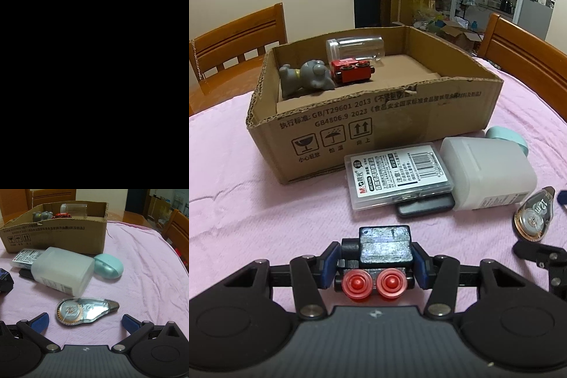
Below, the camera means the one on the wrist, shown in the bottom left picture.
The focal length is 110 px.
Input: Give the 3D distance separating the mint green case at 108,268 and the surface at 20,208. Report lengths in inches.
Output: 85.7 inches
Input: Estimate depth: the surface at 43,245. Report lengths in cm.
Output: 21.3 centimetres
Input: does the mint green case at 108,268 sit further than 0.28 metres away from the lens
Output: no
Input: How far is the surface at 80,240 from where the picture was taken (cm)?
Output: 19.9 centimetres
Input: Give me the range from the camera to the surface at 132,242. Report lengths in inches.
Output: 11.0 inches
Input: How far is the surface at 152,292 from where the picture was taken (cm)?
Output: 18.1 centimetres
